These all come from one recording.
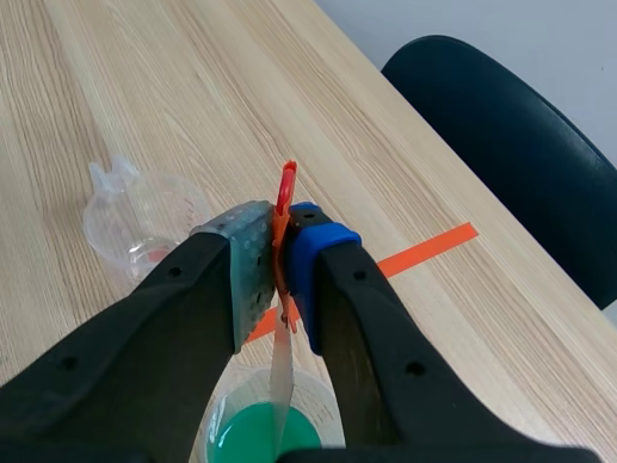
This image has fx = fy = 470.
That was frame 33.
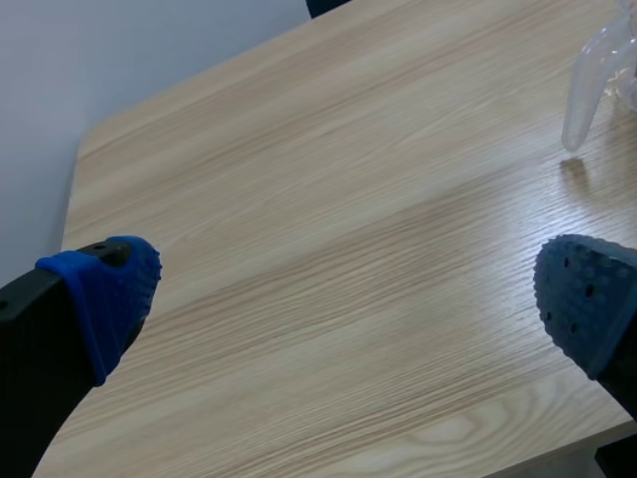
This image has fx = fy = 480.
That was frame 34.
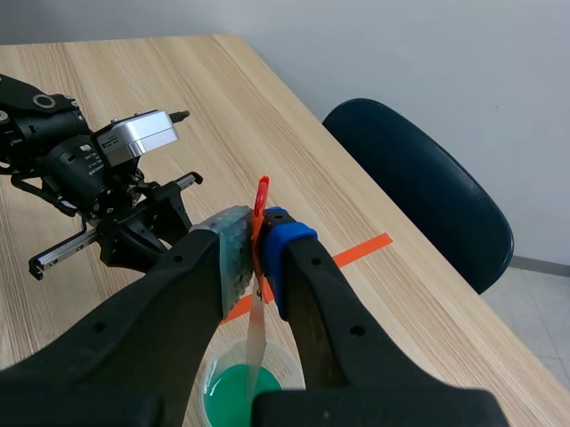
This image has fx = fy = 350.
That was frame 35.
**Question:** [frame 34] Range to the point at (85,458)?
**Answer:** 13.4 in

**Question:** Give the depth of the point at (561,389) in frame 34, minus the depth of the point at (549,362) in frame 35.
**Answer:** -40.8 in

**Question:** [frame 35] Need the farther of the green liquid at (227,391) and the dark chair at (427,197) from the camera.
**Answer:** the dark chair

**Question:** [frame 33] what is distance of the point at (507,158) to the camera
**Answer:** 22.9 in

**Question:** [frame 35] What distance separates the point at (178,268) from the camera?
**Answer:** 3.4 in

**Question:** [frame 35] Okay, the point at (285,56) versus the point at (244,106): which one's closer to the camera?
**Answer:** the point at (244,106)

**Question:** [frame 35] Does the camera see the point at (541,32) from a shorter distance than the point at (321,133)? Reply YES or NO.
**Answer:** NO

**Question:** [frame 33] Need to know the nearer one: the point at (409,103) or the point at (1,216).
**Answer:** the point at (1,216)

